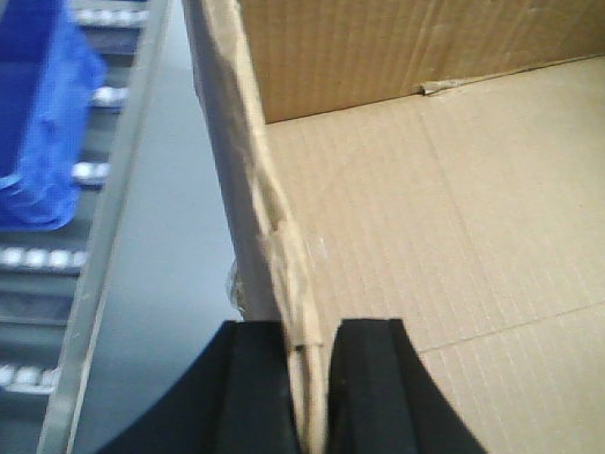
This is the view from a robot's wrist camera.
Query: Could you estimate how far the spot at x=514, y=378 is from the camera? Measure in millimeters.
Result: 282 millimeters
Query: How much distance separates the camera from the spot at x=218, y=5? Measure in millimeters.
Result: 111 millimeters
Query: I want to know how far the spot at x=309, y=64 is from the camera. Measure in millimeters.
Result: 292 millimeters
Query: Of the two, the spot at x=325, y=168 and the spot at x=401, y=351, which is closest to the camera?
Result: the spot at x=401, y=351
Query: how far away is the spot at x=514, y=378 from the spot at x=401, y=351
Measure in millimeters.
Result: 209 millimeters
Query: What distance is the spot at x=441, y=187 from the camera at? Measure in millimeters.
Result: 320 millimeters
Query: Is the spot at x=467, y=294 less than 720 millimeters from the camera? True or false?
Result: true
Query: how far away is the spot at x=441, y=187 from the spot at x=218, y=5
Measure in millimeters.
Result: 230 millimeters
